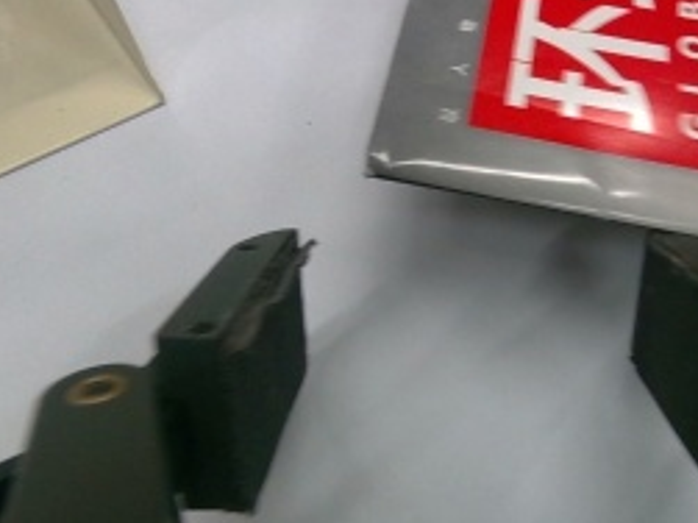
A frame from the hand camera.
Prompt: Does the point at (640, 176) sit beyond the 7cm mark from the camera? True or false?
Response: true

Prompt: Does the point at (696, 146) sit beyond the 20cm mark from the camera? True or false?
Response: false

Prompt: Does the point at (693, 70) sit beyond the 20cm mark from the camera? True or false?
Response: false

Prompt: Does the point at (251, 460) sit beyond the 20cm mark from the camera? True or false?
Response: false

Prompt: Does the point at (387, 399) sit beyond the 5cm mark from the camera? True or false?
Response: true

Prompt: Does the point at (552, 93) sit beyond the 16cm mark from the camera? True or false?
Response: false

